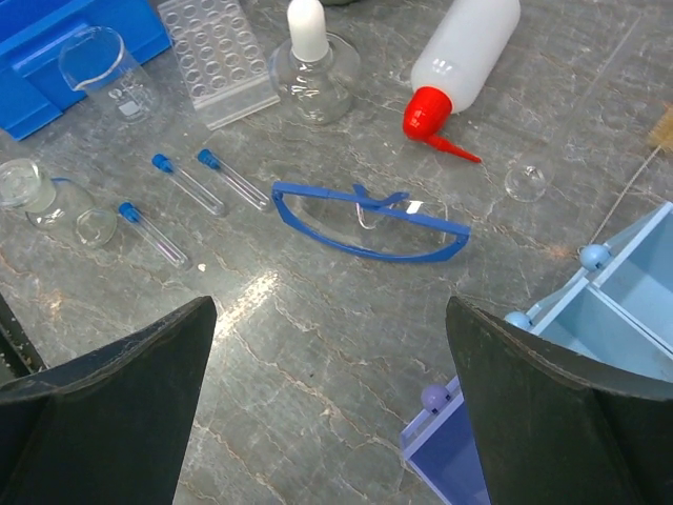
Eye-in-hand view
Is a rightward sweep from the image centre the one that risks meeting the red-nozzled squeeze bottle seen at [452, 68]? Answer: yes
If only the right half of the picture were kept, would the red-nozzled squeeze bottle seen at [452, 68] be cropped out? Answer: no
